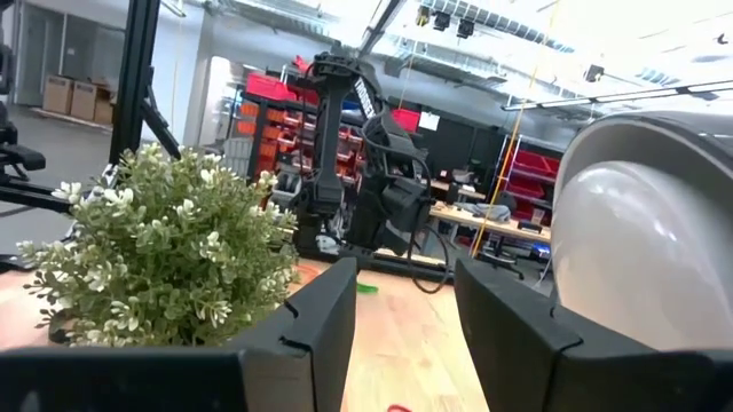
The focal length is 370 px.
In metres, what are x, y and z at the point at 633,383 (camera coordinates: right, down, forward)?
(0.032, 0.021, 0.043)

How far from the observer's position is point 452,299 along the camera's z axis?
0.724m

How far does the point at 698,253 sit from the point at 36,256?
0.844 feet

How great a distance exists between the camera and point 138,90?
2.089 feet

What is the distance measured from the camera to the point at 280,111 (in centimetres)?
255.2

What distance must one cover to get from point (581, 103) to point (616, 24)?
3.786ft

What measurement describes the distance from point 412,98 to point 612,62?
2.271m

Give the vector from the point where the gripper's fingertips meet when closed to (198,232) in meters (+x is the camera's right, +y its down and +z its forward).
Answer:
(-0.098, -0.006, 0.083)

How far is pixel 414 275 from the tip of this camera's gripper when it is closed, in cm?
70.2

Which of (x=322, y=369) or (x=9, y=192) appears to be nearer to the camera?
(x=322, y=369)

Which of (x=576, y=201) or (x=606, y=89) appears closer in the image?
(x=576, y=201)

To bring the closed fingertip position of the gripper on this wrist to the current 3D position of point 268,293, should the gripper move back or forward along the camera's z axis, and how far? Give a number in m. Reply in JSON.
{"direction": "forward", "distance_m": 0.100}

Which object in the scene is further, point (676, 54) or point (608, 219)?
point (676, 54)

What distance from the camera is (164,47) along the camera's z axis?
14.295 feet

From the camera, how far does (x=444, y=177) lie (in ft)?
16.029

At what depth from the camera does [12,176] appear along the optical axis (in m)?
0.685

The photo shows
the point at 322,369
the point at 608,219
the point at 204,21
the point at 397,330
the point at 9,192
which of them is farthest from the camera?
the point at 204,21

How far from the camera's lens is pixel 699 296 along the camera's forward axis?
7.1cm

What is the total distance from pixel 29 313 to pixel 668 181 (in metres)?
0.526

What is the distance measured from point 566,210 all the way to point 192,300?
0.545 ft

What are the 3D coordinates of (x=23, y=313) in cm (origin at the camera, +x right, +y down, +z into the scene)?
(-35.5, 10.8, 37.9)

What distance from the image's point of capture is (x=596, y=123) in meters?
0.092

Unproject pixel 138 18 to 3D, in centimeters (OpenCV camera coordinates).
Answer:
(-37.3, -30.8, 59.5)

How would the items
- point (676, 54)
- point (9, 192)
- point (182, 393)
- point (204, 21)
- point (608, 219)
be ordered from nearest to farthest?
point (182, 393), point (608, 219), point (9, 192), point (676, 54), point (204, 21)

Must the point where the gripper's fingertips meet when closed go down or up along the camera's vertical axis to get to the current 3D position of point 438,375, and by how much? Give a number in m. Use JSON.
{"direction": "down", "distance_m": 0.190}

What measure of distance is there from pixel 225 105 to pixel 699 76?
5.285 m

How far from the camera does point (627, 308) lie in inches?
3.46
